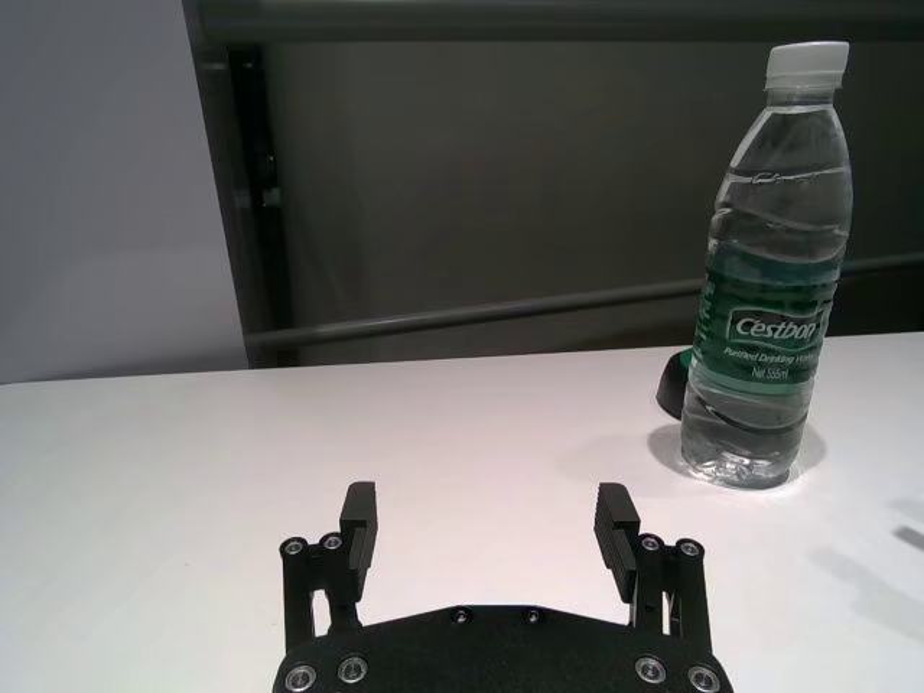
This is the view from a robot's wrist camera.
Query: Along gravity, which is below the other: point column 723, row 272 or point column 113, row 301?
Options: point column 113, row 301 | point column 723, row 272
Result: point column 113, row 301
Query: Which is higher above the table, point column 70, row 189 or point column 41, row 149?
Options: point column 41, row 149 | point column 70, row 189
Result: point column 41, row 149
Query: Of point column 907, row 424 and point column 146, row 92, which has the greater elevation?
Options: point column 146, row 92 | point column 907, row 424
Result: point column 146, row 92
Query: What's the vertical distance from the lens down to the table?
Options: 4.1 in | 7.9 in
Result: 7.9 in
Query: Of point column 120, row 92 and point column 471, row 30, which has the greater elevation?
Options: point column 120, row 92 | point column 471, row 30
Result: point column 471, row 30
